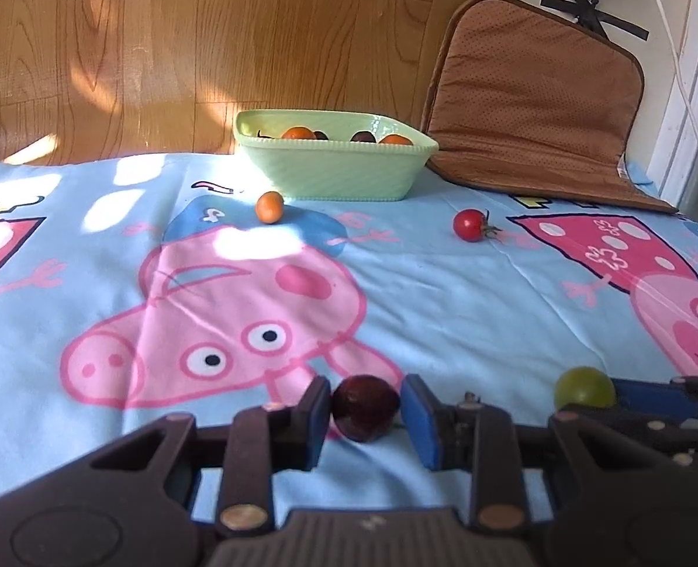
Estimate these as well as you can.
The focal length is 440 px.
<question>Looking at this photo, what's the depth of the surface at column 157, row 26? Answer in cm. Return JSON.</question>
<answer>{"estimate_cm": 39.0}</answer>
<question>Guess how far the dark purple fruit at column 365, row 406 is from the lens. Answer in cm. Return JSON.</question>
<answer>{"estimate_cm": 14.6}</answer>
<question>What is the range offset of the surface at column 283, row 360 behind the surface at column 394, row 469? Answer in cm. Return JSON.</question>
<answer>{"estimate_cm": 4.3}</answer>
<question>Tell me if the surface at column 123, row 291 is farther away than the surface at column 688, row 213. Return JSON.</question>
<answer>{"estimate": false}</answer>
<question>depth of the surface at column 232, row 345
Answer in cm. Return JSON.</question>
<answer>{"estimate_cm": 20.1}</answer>
